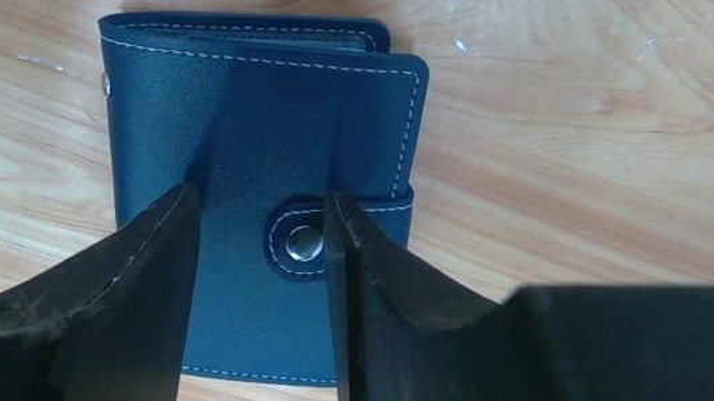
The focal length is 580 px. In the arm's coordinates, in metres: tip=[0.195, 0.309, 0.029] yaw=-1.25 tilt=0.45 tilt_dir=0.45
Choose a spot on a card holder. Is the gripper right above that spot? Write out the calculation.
Card holder: at (266, 104)
Going straight down, the gripper lands at: (260, 197)
Gap right in the picture ≈ 0.002 m
Gap up in the picture ≈ 0.025 m
Picture right, in the arm's axes = (cos(yaw), sin(yaw)) = (cos(-1.25), sin(-1.25)) = (0.315, -0.949)
Picture up, in the arm's axes = (-sin(yaw), cos(yaw)) = (0.949, 0.315)
Move = gap right × picture right + gap up × picture up = 0.002 × (0.315, -0.949) + 0.025 × (0.949, 0.315) = (0.024, 0.006) m
Target = tip + move = (0.195, 0.309) + (0.024, 0.006) = (0.219, 0.315) m
Distance to move = √(0.024² + 0.006²) = 0.025 m
Lined up (within 0.02 m)? 0.025 ≥ 0.02, so no
